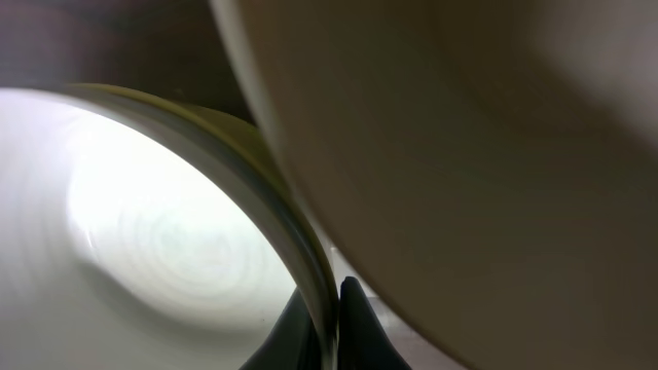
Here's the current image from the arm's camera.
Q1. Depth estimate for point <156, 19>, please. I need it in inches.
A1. 4.8 inches.

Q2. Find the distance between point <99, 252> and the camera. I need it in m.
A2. 0.145 meters.

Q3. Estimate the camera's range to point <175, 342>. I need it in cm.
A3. 14.6 centimeters.

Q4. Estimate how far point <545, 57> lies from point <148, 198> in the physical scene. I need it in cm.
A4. 16.5 centimeters.

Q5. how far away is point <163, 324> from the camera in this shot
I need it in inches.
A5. 5.8 inches.

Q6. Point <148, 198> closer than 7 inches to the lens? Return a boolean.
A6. True

